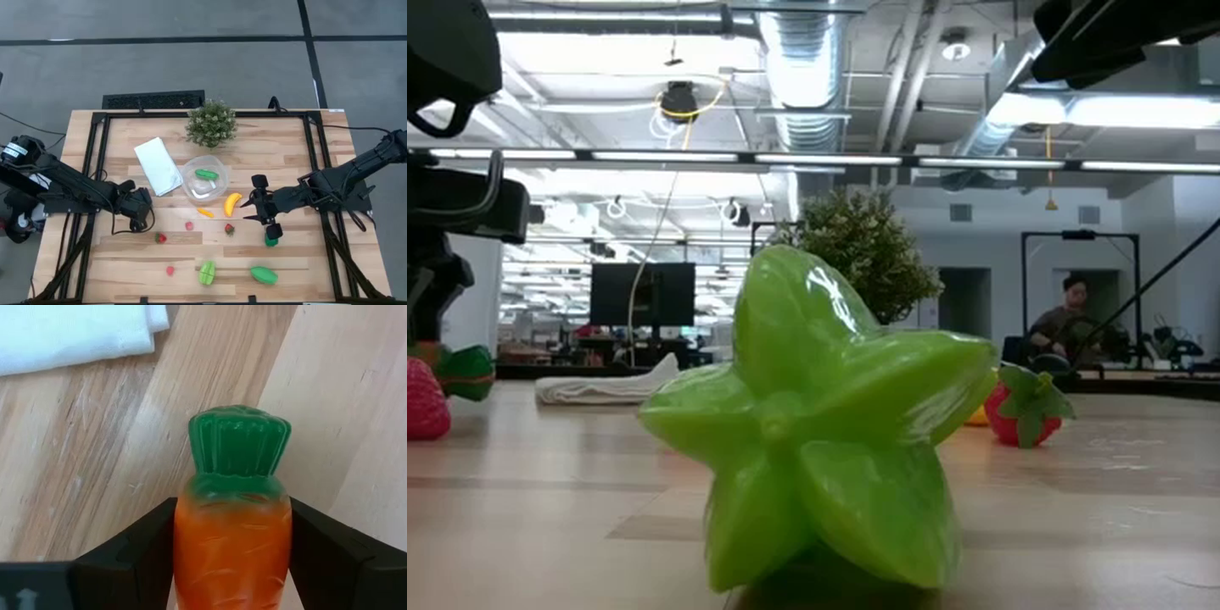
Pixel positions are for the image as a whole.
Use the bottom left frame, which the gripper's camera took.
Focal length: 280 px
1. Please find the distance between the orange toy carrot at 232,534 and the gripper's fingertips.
About 3 cm.
